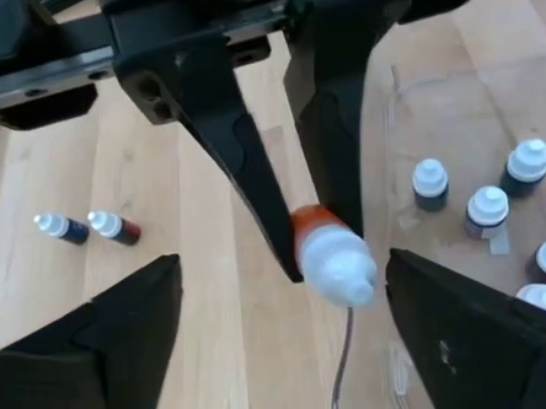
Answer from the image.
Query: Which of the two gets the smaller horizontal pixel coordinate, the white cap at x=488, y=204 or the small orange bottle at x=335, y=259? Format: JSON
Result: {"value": "the small orange bottle"}
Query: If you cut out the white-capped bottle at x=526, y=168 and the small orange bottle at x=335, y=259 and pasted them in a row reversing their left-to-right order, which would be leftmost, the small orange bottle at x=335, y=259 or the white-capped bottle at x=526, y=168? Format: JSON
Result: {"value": "the white-capped bottle"}
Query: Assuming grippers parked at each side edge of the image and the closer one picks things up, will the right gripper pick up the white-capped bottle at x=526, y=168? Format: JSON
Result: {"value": "yes"}
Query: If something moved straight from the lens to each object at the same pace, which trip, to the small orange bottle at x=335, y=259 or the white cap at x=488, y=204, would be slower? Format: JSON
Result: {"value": "the white cap"}
